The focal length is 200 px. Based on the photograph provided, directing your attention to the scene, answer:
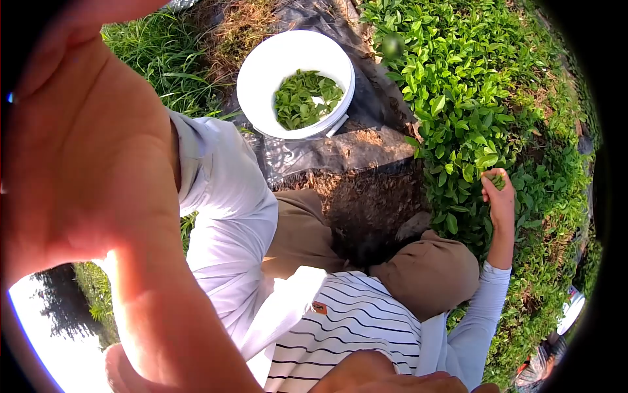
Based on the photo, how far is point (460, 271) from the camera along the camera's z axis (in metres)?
0.26

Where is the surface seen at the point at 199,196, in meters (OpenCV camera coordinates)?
(-0.074, 0.001, 0.133)

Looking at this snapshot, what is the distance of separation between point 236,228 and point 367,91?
0.58m

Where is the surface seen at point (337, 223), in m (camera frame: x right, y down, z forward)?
(0.119, 0.091, 0.651)

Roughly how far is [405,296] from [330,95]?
0.60m

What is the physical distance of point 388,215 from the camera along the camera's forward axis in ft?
2.05

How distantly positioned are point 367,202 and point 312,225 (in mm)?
339

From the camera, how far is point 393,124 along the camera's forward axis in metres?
0.60

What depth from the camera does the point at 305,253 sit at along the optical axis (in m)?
0.34

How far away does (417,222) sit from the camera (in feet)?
1.82

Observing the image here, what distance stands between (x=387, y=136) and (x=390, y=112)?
105mm

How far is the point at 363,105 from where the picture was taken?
1.880 feet

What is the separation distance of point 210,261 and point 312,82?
1.930ft

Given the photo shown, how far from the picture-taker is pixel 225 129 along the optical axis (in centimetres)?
14.8

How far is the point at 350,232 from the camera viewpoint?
2.156 feet

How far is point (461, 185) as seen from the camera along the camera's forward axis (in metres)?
0.35

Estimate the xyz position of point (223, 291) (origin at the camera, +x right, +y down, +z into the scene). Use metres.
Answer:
(-0.082, 0.101, 0.183)
